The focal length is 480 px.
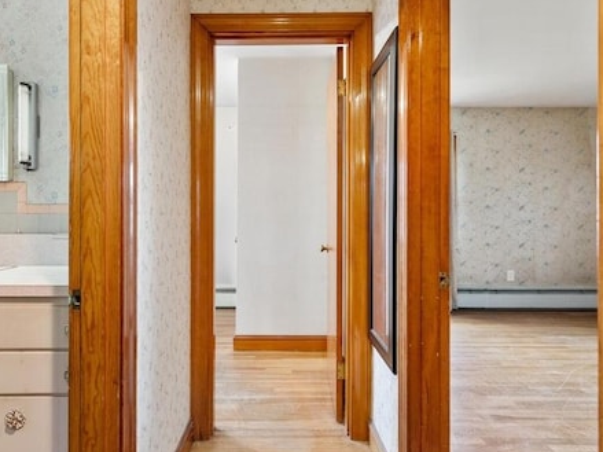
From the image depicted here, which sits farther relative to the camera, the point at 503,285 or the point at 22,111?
the point at 503,285

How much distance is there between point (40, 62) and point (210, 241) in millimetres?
1126

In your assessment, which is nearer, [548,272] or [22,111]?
[22,111]

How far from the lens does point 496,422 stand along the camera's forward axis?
2.82 m

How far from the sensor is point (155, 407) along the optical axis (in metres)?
1.72

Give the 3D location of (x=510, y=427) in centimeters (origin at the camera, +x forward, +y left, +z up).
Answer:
(276, -114, -111)

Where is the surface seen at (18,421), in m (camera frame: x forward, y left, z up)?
(1.45, 0.86, -0.59)

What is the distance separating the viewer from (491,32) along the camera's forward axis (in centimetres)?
373

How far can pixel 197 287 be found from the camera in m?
2.43

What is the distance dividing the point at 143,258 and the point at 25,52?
1.22 meters

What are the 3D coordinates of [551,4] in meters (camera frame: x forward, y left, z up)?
(3.25, -1.64, 1.46)

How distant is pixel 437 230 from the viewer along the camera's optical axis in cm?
165

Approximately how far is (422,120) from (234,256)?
429 cm

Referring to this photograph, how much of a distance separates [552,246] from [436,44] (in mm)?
5274

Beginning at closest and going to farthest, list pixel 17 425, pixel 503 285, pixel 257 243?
pixel 17 425 < pixel 257 243 < pixel 503 285

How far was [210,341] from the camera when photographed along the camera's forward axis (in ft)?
8.24

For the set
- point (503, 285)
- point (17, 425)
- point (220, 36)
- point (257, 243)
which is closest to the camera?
point (17, 425)

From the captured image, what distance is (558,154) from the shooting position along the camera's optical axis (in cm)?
607

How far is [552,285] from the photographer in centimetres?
609

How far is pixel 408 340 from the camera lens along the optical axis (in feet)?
5.46

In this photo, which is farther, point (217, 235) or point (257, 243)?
point (217, 235)

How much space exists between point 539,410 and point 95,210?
114 inches

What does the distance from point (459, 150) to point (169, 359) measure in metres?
4.97
